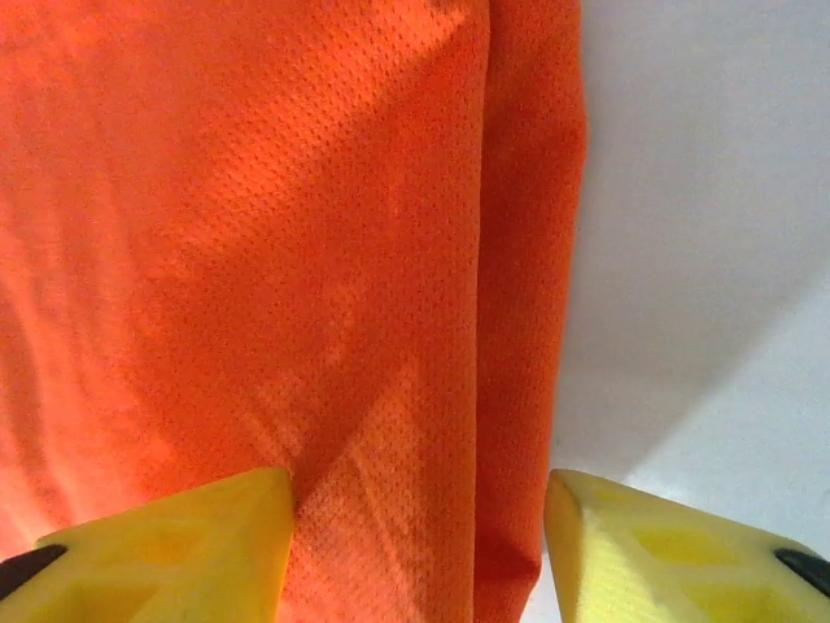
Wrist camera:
Check whether the orange t-shirt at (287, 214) lies right of the TCP. Answer yes or no.
=> no
What's the approach distance from the fingertips to the orange t-shirt (cm)? Digits only.
=> 2.9
